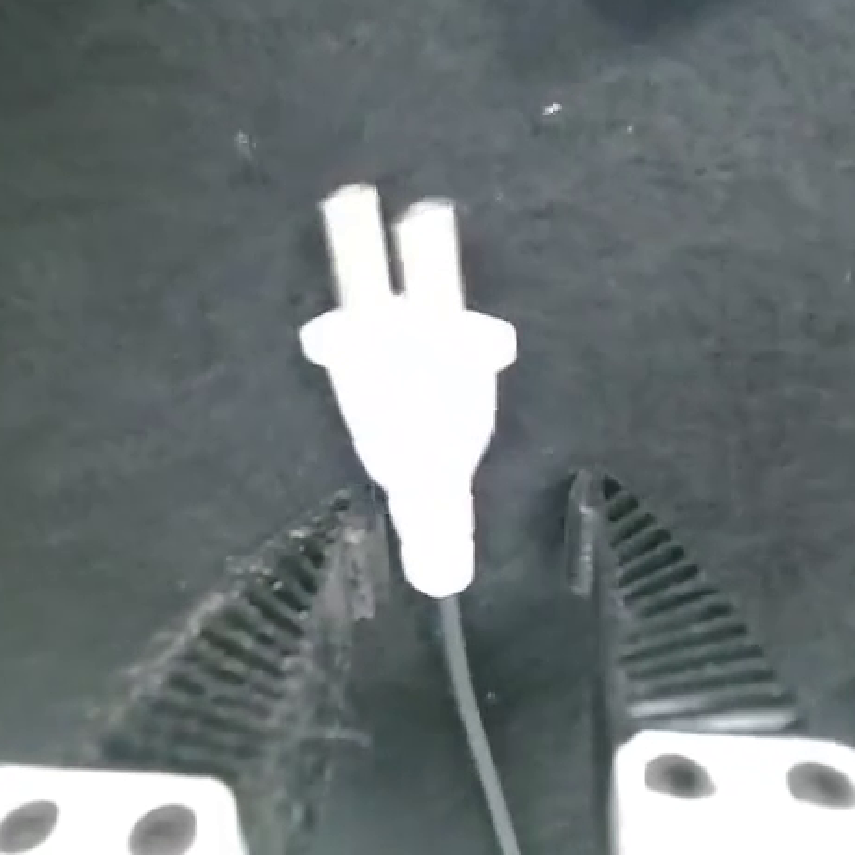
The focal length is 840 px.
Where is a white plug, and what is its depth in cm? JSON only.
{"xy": [414, 384], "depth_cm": 10.2}
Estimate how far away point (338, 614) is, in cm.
10.7
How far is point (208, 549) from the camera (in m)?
0.117
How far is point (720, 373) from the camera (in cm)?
11.6
